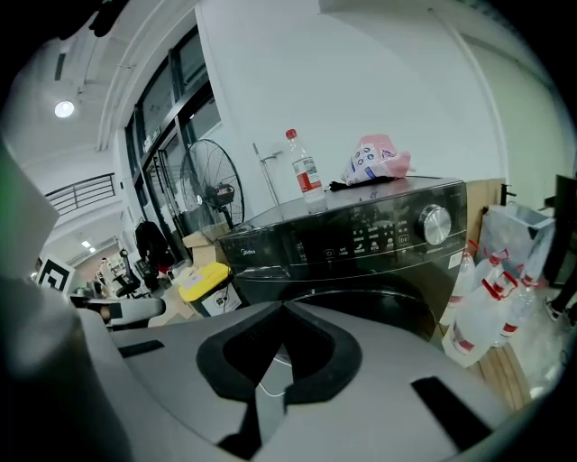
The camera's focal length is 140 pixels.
Q: In this picture, how far from the camera is the spot at pixel 176,128? No need to be exact.
A: 1331 mm
Q: camera to the pink bag at 378,160 distance pls
No need to be exact.
A: 351 mm
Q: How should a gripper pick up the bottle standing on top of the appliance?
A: It should grasp the bottle gently around its body and keep it upright while lifting.
Q: Straight-line distance, the red-capped bottle at 306,175 to the pink bag at 378,160? No need to be exact.
A: 240 mm
Q: i need the depth for the red-capped bottle at 306,175
No need to be exact.
A: 366 mm
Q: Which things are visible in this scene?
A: The view includes a black appliance with a control panel, plastic bottles, a pink and white bag, a spoked wheel, a yellow-topped container, cardboard boxes and a black-and-white square marker.
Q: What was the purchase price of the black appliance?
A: The photo cannot show that.
